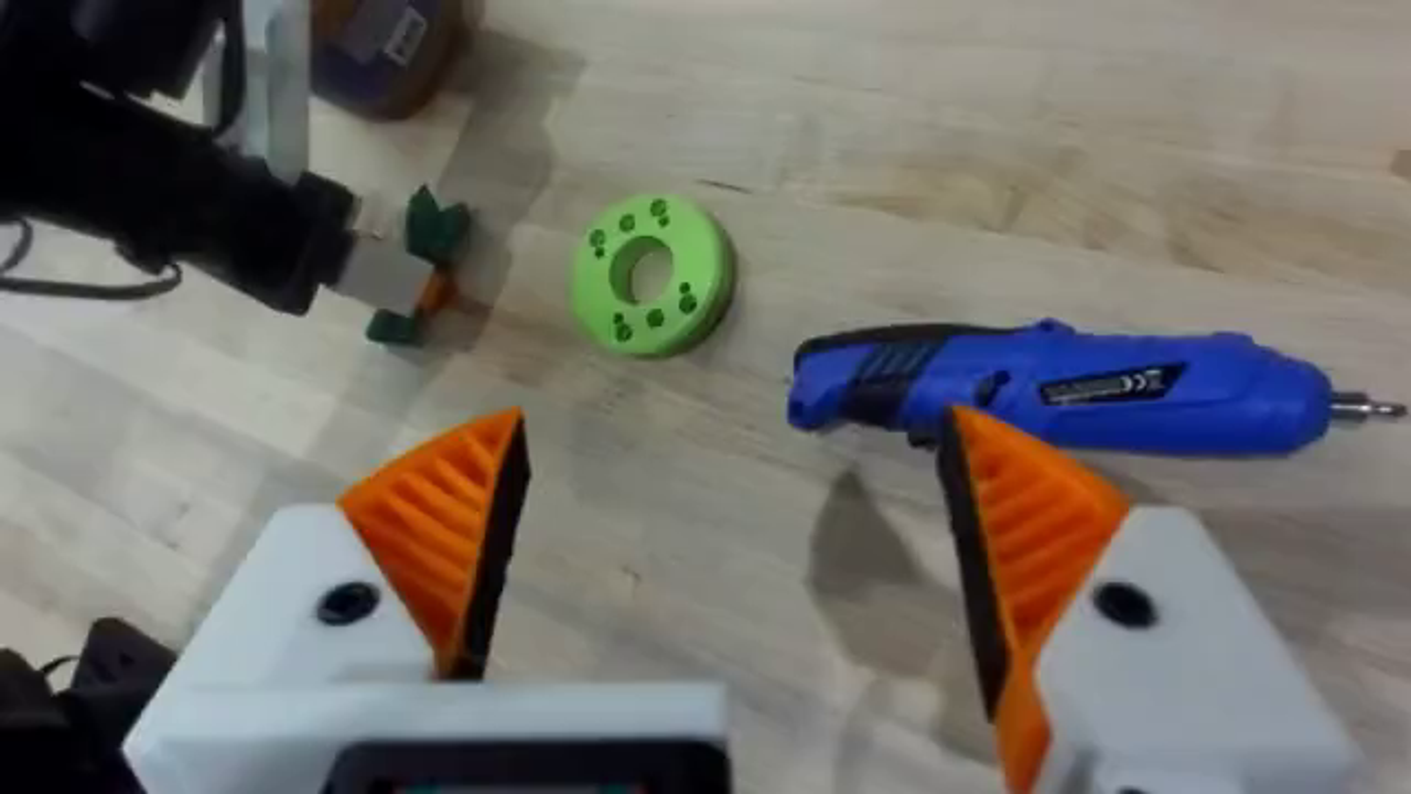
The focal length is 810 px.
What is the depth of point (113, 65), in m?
0.308
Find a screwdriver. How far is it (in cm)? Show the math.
Pixel: (1162, 395)
Endpoints: (1095, 447), (1099, 337)
Size in pixels = √((1099 - 1095)² + (447 - 337)²) = 110 px
Real size ≈ 4.4 cm
Distance from the camera = focal length · real size / size in pixels = 810 · 4.4 / 110 = 32.4 cm
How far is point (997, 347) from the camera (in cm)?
33.1
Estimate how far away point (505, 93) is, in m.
0.508
